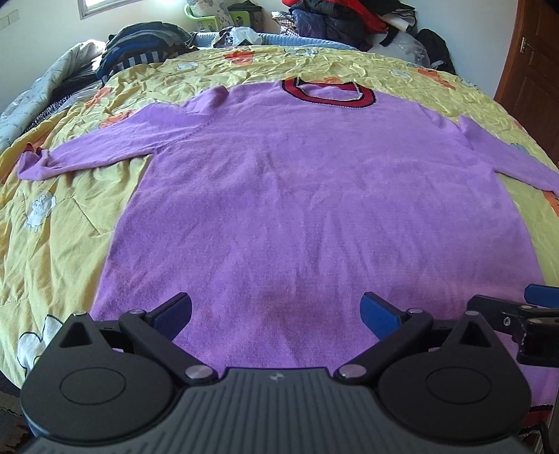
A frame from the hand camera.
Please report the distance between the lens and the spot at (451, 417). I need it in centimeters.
About 3.6 centimeters.
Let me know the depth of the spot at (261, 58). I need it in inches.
I'd estimate 22.8 inches.
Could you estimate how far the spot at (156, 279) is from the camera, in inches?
Close to 7.6 inches.
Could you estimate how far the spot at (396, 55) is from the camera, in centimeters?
It's roughly 127.6 centimeters from the lens.
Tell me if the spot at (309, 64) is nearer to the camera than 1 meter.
yes
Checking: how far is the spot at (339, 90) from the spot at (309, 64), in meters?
About 0.215 meters, straight-line.
